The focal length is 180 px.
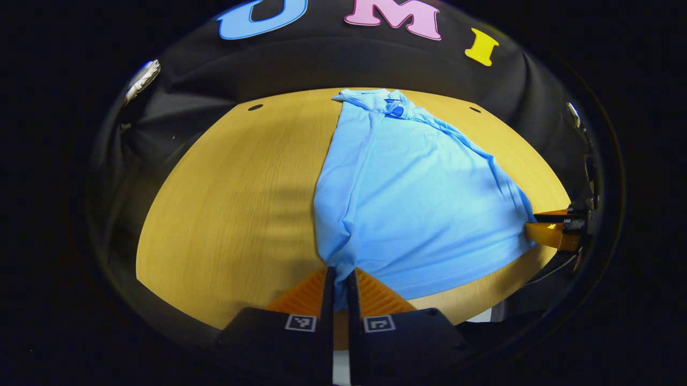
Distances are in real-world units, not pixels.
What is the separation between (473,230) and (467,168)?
12.5 cm

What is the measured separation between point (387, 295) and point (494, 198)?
22.1cm

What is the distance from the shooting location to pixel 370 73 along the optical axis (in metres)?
0.469

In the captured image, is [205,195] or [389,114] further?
[389,114]

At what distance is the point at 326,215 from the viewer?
17.4cm

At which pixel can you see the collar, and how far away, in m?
[387,102], 0.344 m

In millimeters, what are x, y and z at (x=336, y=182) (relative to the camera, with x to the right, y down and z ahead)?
(-12, -20, 206)

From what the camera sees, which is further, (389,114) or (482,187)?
(389,114)

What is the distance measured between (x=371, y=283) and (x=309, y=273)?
0.198ft

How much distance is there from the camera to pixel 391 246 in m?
0.156

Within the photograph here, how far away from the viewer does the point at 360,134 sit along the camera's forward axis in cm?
27.9

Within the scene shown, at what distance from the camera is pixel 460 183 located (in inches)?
8.08

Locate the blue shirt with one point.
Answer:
[408,198]

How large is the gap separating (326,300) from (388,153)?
22.7 centimetres

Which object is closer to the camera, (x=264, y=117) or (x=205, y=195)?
(x=205, y=195)

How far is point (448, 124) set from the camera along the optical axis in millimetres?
291

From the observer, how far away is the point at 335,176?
214 mm

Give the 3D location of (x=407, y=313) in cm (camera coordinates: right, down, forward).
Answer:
(3.0, 6.7, 6.4)

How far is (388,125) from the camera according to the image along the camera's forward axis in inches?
11.83
